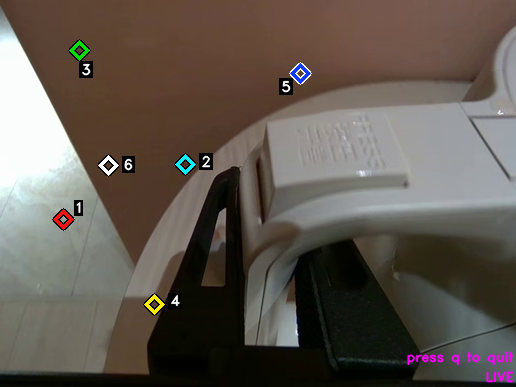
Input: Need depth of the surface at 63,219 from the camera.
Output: 1219 mm
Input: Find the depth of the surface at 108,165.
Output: 546 mm
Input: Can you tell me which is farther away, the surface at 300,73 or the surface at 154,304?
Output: the surface at 300,73
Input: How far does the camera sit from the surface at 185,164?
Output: 545 mm
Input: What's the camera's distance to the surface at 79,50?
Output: 386 mm
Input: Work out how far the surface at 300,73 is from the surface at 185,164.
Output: 230 mm
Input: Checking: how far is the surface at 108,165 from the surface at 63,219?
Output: 831 mm
